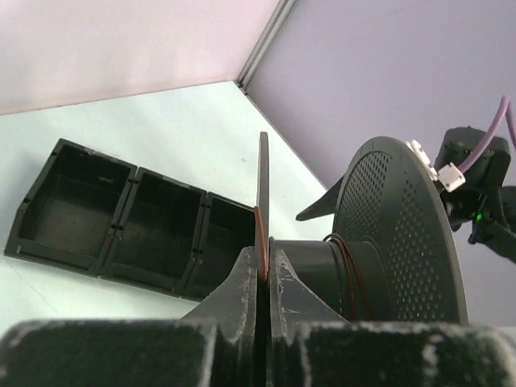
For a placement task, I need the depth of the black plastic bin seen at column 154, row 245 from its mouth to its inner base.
about 0.078 m
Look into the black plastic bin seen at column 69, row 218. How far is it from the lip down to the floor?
about 0.078 m
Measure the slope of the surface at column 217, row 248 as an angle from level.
about 1 deg
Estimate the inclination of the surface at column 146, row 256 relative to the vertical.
about 90 deg
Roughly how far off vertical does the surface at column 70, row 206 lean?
about 89 deg
